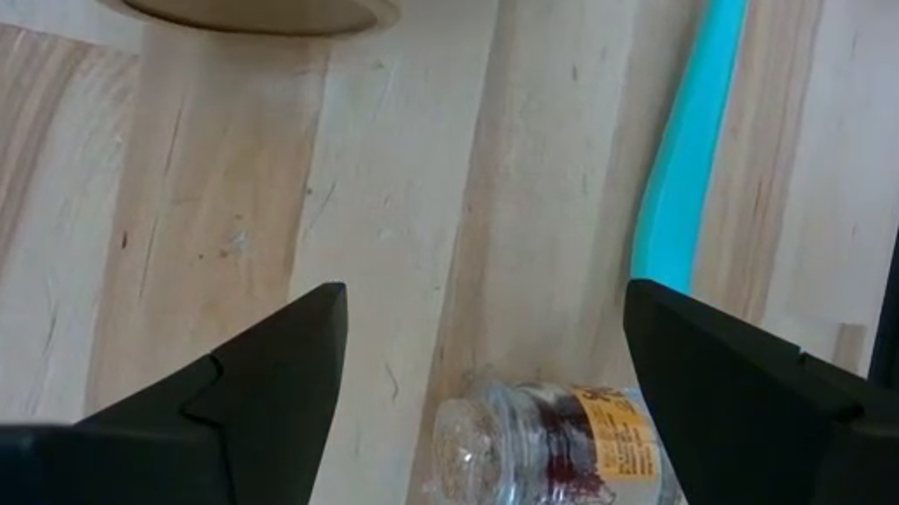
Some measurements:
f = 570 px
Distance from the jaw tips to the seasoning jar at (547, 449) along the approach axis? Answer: 1.3 cm
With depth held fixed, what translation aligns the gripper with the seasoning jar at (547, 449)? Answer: right: 1.7 cm / down: 4.8 cm
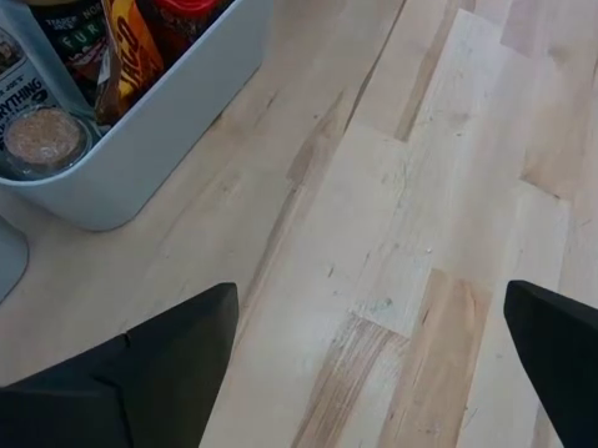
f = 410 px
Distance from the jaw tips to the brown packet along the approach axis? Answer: 10.0 cm
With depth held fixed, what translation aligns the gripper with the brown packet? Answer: left: 10.4 cm / up: 6.1 cm
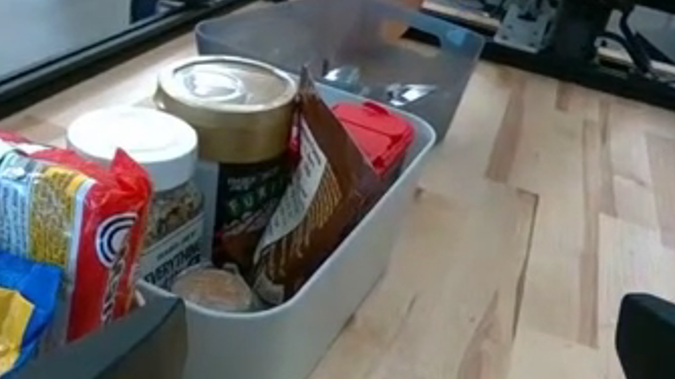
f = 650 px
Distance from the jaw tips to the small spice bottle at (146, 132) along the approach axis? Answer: 12.9 cm
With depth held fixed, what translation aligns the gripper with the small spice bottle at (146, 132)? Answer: left: 8.1 cm / up: 0.2 cm
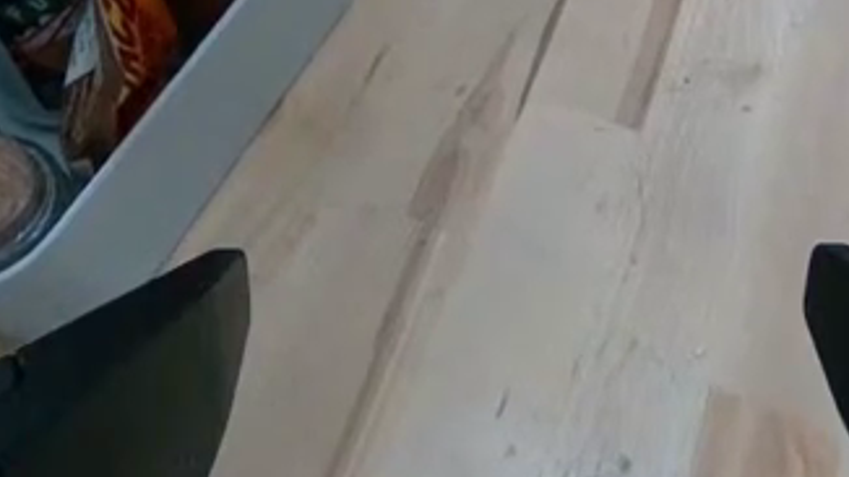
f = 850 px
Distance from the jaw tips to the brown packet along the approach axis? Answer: 11.5 cm
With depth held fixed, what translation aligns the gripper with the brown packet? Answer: left: 9.6 cm / up: 0.2 cm
